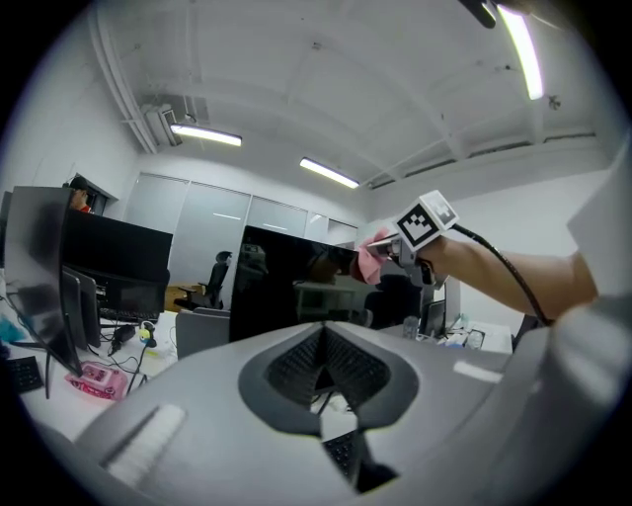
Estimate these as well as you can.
Q: Is there a dark screen in view? Write 1 for yes and 0 for no.
A: 1
Q: Pixel [325, 238]: more than 200 centimetres from the lens or not? Write 1 for yes and 0 for no.
A: 1
Q: Work out how far pixel [293, 191] is from the camera's viewpoint. Answer in a sentence.
A: I'd estimate 296 centimetres.
Q: Give a pixel on any cloth, and its distance along the optical axis in centimetres. Answer N/A if you can't see it.
A: [372, 262], 34 centimetres
